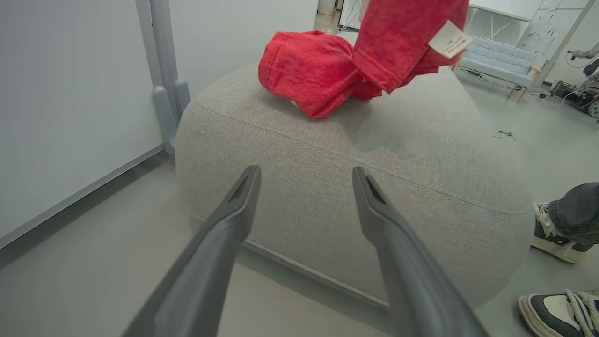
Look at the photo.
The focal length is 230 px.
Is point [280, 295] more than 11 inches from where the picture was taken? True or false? true
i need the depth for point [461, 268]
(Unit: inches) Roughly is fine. 11
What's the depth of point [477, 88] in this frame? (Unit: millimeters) 2079
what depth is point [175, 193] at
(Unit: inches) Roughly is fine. 23
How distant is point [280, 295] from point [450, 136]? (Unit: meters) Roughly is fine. 0.41
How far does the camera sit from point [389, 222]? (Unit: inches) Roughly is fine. 3
